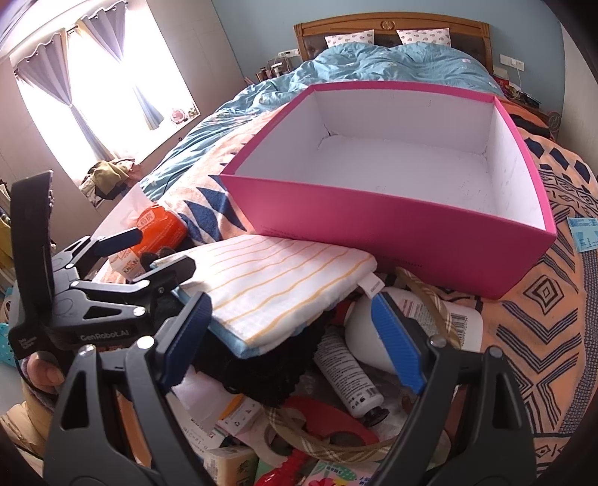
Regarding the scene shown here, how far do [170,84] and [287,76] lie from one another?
1462mm

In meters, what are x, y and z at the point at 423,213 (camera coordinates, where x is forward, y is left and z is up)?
(0.127, -0.084, 0.013)

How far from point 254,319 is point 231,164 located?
6.54 inches

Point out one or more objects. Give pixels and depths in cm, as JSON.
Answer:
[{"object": "empty pink box", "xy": [392, 224], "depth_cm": 15.0}, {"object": "orange tissue pack", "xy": [157, 228], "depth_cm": 29.9}, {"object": "white bottle", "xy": [364, 331], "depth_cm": 15.8}, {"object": "tube", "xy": [348, 374], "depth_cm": 13.5}, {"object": "red tape roll", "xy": [329, 419], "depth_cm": 11.7}]

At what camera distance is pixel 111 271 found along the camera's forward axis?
1.162 ft

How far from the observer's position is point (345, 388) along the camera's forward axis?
12.6 cm

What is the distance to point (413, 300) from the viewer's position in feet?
0.532

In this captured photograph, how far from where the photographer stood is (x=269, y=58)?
2.036 metres

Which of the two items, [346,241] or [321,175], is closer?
[346,241]

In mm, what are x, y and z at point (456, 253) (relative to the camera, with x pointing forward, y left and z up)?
(137, -124, -14)

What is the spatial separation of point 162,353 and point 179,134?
2529 millimetres

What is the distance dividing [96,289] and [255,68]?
2.954 metres

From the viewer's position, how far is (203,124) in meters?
1.093

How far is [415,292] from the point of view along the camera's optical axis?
0.162m

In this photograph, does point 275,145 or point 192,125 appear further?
point 192,125

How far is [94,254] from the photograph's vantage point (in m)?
0.161

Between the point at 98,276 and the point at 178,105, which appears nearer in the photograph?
the point at 98,276

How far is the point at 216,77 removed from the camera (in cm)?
209.8
